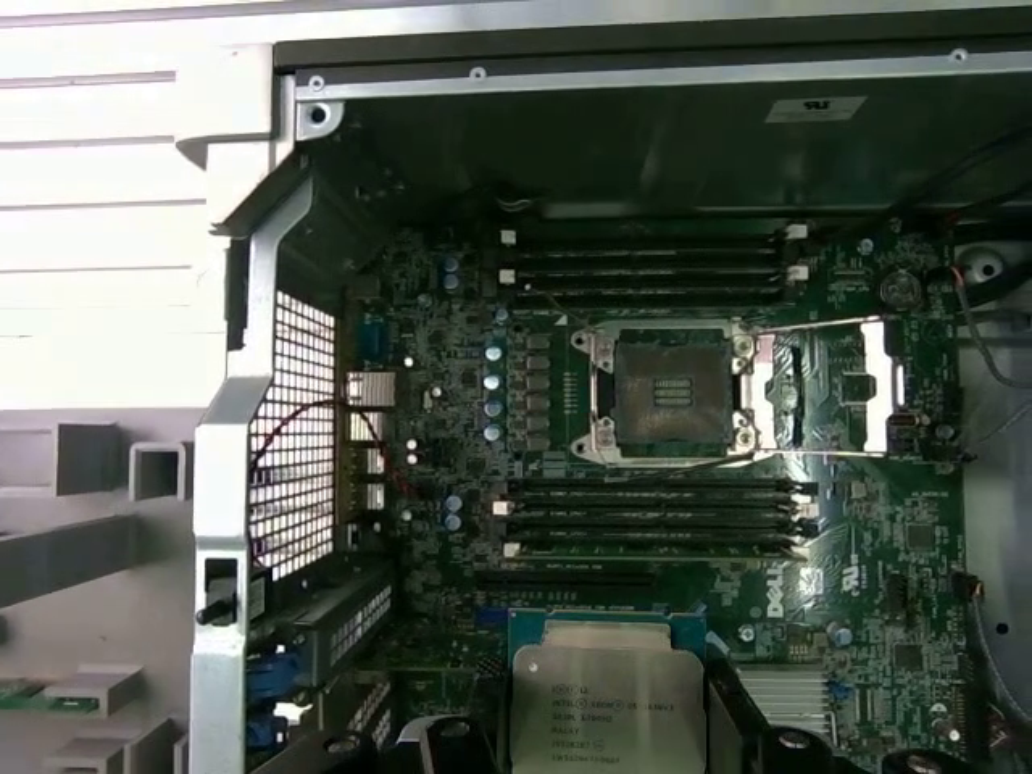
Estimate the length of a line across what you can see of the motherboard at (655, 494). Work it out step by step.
Physical size ~ 30.3 cm
Endpoints: (351, 498), (960, 491)
Apparent size = sqrt((960 - 351)**2 + (498 - 491)**2) = 609 px
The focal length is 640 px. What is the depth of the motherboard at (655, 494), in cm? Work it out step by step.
Distance = focal length * physical size / apparent size = 640 * 30.3 / 609 = 31.8 cm
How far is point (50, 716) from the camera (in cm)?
35.6
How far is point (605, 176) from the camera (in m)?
0.280
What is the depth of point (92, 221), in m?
0.376
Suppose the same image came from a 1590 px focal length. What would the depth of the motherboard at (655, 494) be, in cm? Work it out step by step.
Distance = focal length * physical size / apparent size = 1590 * 30.3 / 609 = 79.1 cm
